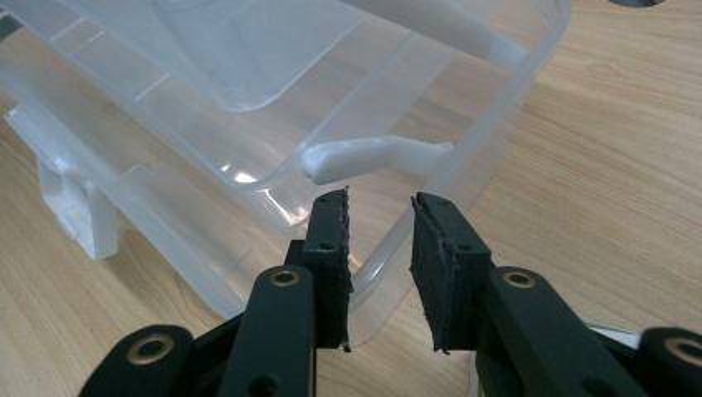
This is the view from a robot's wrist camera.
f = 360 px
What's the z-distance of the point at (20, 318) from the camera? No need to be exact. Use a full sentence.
The point at (20, 318) appears at a camera distance of 22 centimetres.
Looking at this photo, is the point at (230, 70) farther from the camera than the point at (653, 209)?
yes
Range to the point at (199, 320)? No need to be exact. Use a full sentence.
The range from the camera to the point at (199, 320) is 21 centimetres.
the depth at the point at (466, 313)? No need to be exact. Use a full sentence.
The distance between the lens and the point at (466, 313) is 8 centimetres.
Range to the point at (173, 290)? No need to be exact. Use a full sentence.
As far as I can tell, the point at (173, 290) is 22 centimetres from the camera.
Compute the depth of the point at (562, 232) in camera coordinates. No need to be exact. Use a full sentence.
The depth of the point at (562, 232) is 20 centimetres.
